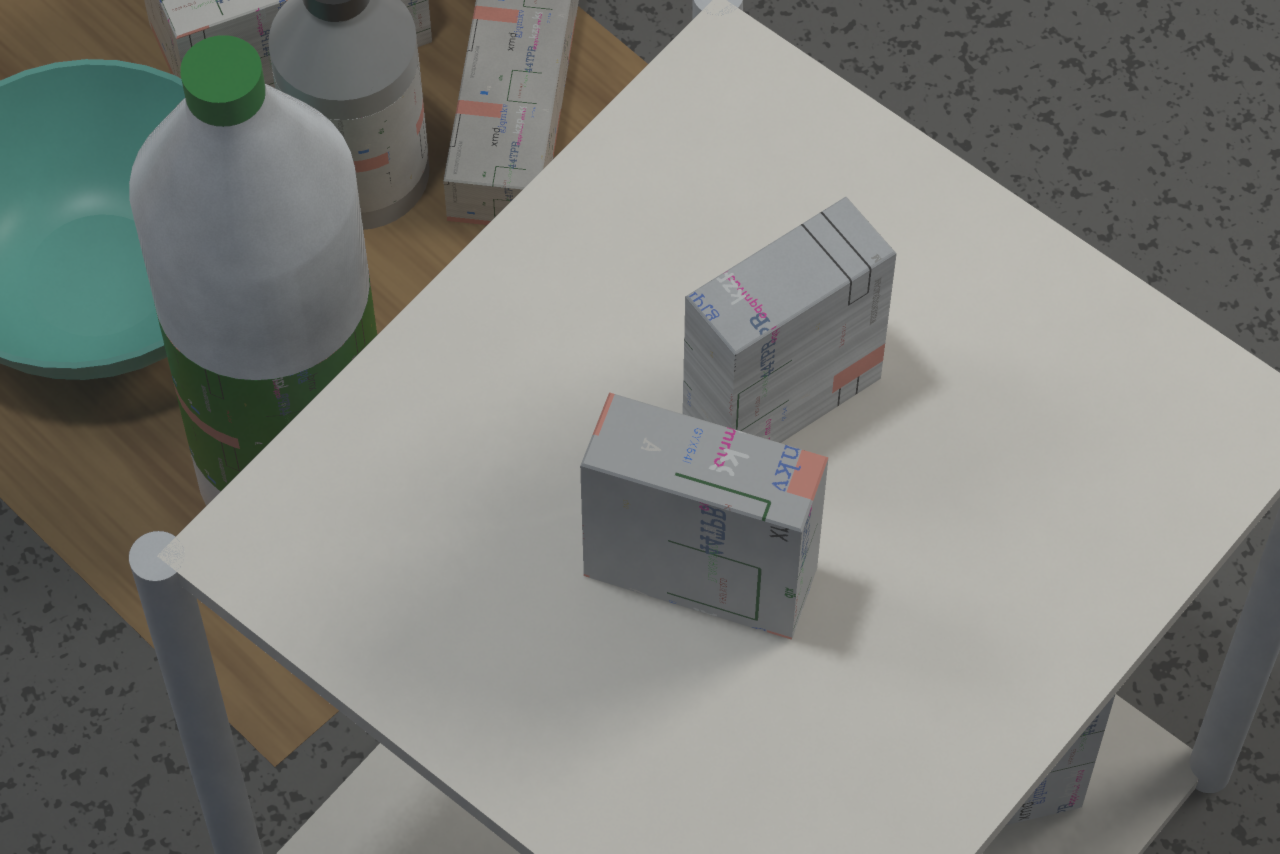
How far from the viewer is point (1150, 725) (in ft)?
4.83

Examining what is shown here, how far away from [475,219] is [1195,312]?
33.5 cm

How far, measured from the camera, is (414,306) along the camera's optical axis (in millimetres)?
1213

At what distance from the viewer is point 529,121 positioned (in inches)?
62.53

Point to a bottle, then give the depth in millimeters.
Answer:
[249,255], 1312 millimeters

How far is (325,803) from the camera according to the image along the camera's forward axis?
1454 millimetres

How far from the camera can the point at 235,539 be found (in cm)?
116.9

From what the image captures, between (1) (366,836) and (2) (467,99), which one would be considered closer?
(1) (366,836)

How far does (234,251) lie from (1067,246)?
0.32 meters

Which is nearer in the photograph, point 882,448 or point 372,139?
point 882,448

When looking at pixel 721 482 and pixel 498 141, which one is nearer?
pixel 721 482

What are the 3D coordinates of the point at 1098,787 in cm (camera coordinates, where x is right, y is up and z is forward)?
(19.4, -15.2, 145.8)

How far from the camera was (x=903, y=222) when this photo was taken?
48.42 inches

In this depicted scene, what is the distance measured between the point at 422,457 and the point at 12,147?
478mm

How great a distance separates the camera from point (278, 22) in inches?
59.79

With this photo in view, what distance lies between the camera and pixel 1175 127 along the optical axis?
163.0 centimetres

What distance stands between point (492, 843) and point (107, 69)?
1.329 feet

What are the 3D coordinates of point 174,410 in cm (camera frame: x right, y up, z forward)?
(-21.0, 0.7, 155.7)
